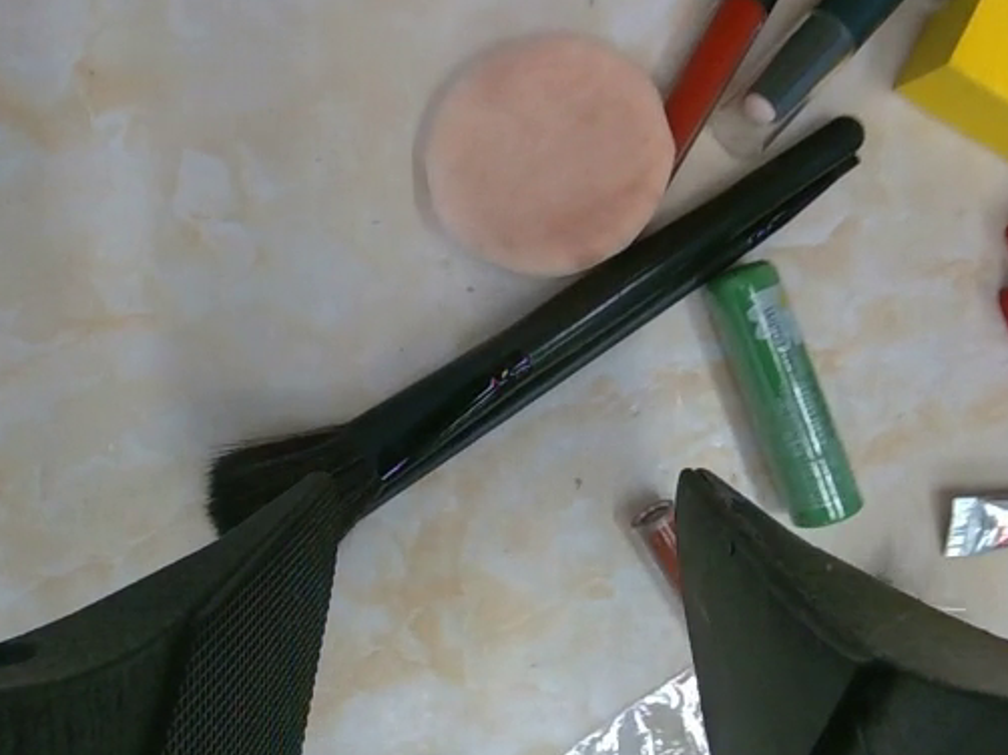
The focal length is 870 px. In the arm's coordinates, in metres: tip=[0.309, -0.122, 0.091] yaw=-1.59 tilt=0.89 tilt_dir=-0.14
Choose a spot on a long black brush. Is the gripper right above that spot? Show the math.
Long black brush: pixel (376, 450)
Going straight down, the gripper lands at: (464, 458)
Error right in the picture ≈ -0.022 m
Error up in the picture ≈ 0.003 m
Picture right, in the arm's axes = (cos(yaw), sin(yaw)) = (cos(-1.59), sin(-1.59)) = (-0.019, -1.000)
Picture up, in the arm's axes = (-sin(yaw), cos(yaw)) = (1.000, -0.019)
Move = error right × picture right + error up × picture up = -0.022 × (-0.019, -1.000) + 0.003 × (1.000, -0.019) = (0.003, 0.022) m
Target = tip + move = (0.309, -0.122) + (0.003, 0.022) = (0.312, -0.100) m
Length of the move = √(0.003² + 0.022²) = 0.022 m
Lined up (within 0.02 m)? 0.022 ≥ 0.02, so no
